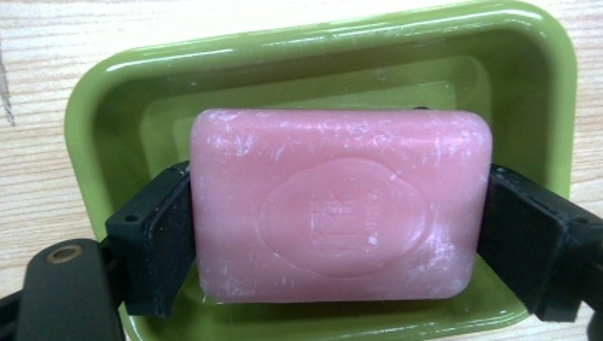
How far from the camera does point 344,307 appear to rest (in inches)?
3.98

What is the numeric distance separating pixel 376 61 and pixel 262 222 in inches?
2.18

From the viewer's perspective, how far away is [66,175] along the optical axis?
0.11 meters

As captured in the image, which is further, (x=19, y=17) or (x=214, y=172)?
(x=19, y=17)

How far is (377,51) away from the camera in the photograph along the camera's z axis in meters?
0.08

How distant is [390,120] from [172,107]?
67 millimetres

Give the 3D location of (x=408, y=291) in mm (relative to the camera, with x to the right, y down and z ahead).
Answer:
(27, 30, 76)

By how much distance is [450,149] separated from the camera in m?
0.07

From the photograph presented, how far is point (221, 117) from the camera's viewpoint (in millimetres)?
68

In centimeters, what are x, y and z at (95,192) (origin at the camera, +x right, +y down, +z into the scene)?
(-5.2, 0.6, 7.8)

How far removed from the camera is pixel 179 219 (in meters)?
0.07

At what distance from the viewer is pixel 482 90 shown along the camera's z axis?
9.7 cm

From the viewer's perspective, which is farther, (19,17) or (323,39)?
(19,17)

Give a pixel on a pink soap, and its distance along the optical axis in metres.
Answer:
(340, 206), 0.070 metres

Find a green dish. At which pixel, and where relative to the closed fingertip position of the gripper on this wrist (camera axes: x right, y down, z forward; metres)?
[100,121], offset (-0.061, -0.015, -0.033)

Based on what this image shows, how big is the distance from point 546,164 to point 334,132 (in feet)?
0.20

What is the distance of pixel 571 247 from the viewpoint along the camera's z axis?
59mm

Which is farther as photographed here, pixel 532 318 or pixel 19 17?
pixel 532 318
